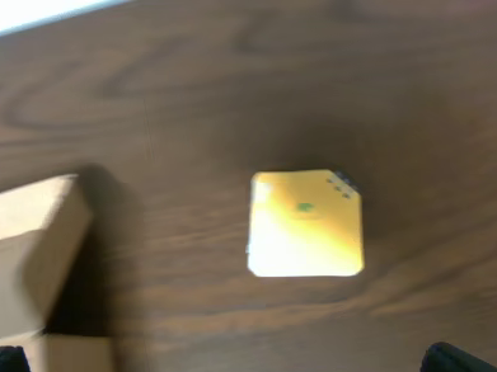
> Can you tell how far the yellow card @ (305,243) is from the camera?
I'd estimate 12.1 inches.
> Set the gripper width for the yellow card @ (305,243): how wide is it?
Probably around 3.2 inches.
